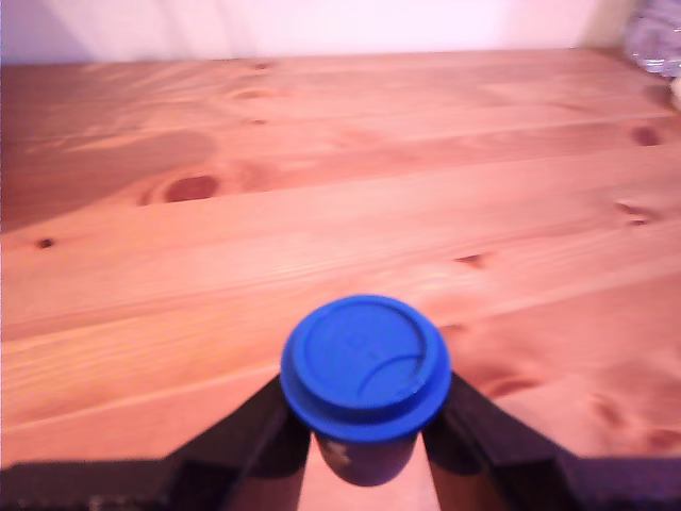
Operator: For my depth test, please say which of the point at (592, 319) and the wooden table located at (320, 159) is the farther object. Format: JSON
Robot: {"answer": "wooden table located at (320, 159)"}
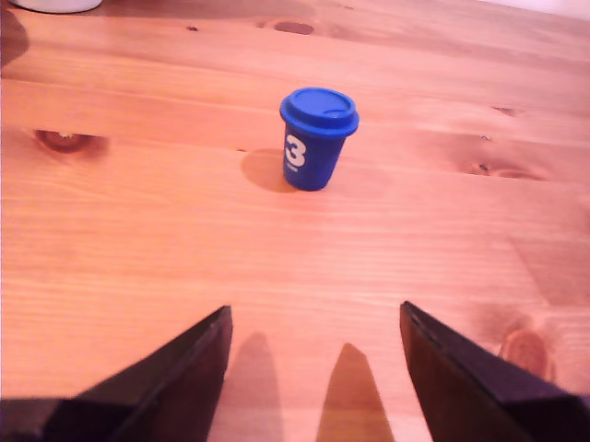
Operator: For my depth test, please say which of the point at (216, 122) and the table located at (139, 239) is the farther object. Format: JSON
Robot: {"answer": "point at (216, 122)"}
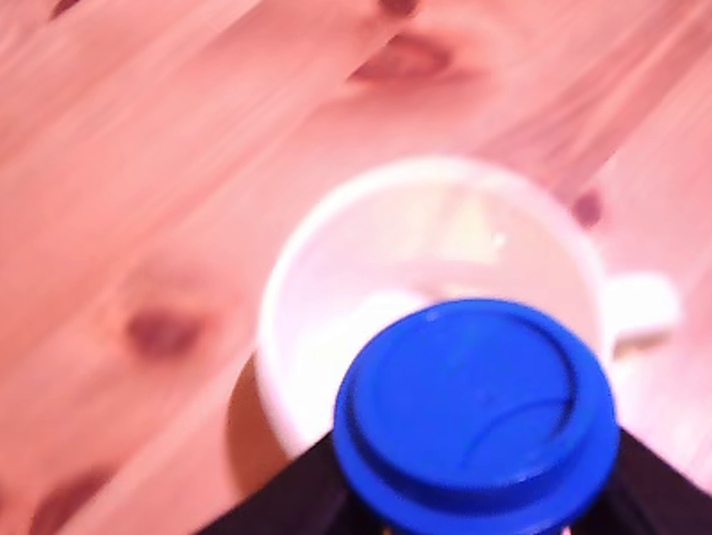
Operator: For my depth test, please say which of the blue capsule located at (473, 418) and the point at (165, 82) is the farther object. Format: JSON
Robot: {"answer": "point at (165, 82)"}
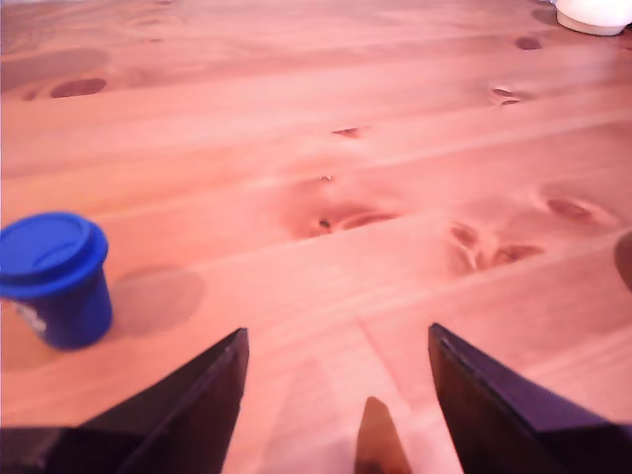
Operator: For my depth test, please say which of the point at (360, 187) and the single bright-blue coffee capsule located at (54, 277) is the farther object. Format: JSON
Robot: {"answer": "point at (360, 187)"}
